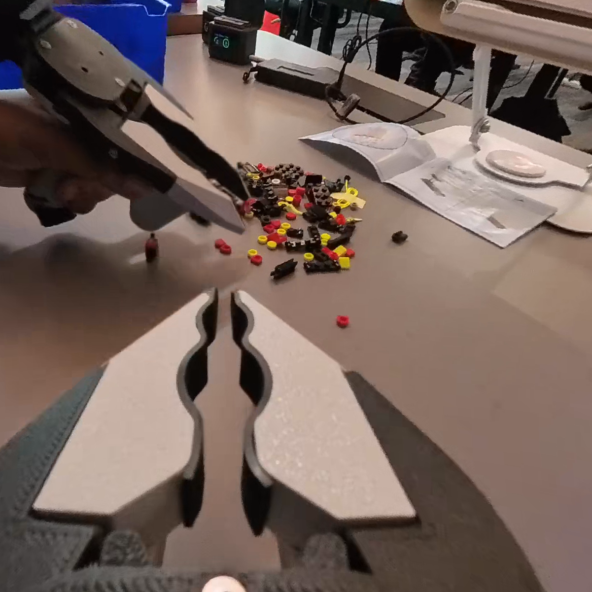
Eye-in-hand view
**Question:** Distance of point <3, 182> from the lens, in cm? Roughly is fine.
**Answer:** 24 centimeters

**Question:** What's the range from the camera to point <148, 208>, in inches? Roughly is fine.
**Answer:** 10 inches

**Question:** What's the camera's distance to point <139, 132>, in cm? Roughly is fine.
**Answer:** 23 centimeters

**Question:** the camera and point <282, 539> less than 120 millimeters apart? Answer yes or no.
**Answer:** Yes

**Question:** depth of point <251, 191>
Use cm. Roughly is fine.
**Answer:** 39 centimeters

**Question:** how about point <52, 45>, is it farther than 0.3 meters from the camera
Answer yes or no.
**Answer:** No

